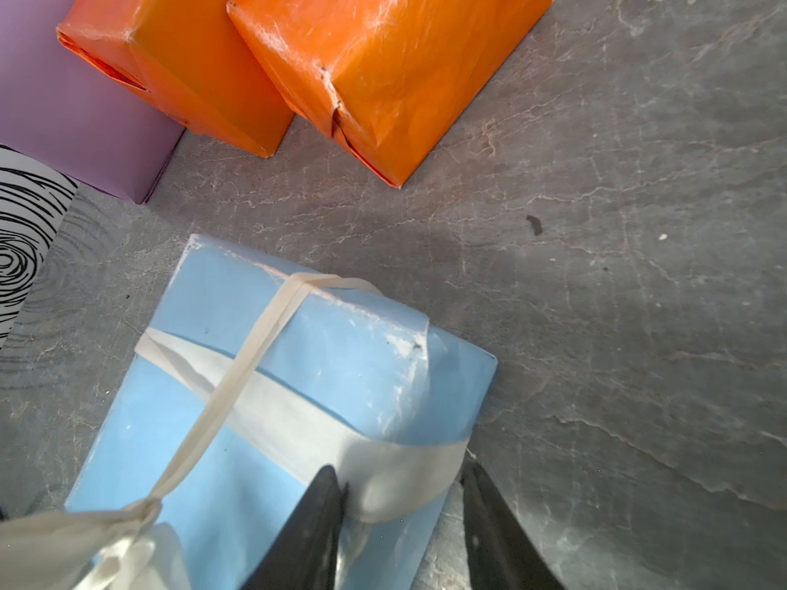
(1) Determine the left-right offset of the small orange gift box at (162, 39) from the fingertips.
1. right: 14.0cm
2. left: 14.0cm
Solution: 2
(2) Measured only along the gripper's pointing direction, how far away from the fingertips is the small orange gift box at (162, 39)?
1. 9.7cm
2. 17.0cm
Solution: 2
